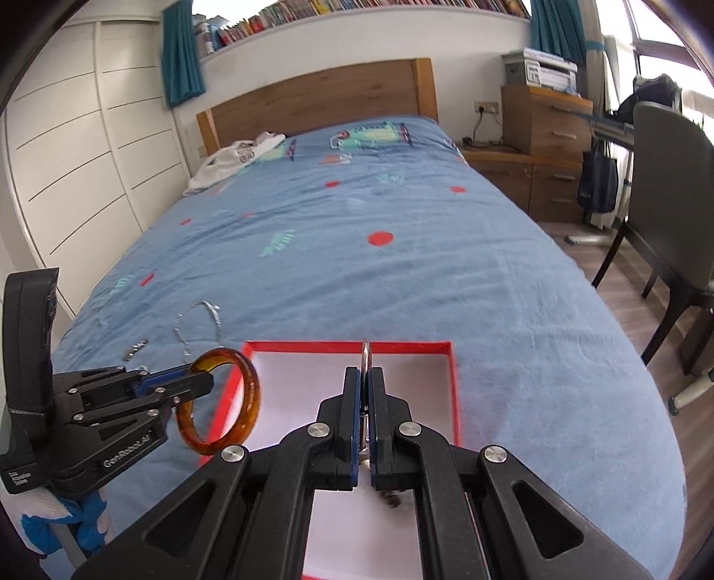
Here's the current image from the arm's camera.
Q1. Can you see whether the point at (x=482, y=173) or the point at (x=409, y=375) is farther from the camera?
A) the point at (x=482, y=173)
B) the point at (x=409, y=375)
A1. A

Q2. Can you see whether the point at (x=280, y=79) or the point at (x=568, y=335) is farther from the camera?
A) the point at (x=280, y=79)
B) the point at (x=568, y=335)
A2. A

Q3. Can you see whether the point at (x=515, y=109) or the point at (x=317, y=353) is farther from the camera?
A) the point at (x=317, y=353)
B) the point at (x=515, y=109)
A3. B

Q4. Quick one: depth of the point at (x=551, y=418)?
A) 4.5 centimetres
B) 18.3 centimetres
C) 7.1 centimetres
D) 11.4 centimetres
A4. B

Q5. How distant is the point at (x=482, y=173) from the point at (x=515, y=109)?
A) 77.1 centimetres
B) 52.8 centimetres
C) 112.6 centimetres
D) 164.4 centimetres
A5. B

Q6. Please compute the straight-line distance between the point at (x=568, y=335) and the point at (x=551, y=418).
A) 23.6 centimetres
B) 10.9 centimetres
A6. B

